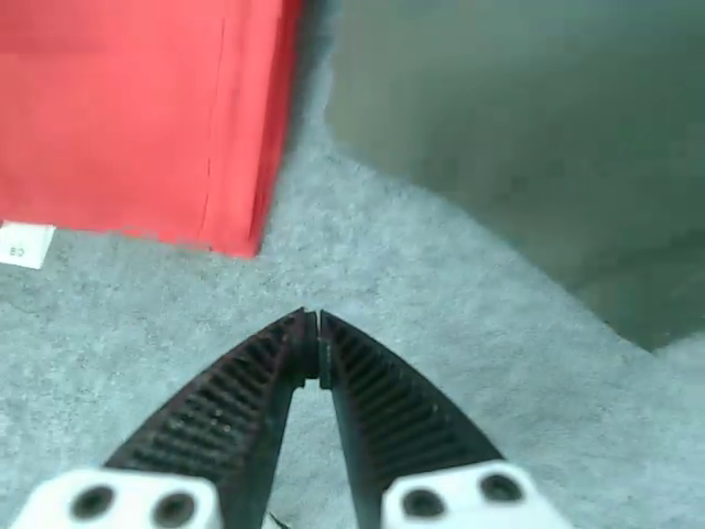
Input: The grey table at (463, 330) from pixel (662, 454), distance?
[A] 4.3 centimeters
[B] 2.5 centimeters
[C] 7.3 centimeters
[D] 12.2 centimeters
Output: D
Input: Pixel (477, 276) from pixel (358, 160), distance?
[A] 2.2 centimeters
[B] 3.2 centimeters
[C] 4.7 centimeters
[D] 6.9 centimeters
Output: D
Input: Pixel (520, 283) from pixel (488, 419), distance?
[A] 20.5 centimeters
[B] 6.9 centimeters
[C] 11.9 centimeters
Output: B
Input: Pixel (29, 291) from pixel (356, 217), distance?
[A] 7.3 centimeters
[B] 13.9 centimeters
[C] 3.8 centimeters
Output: B
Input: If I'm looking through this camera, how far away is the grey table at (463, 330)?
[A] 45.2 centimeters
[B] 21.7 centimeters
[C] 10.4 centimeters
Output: B
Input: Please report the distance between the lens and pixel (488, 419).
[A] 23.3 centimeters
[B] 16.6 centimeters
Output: A
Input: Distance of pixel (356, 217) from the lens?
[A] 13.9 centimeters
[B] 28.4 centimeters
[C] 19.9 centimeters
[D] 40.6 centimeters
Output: C
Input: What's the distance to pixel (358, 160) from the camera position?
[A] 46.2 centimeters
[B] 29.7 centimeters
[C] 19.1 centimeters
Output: C
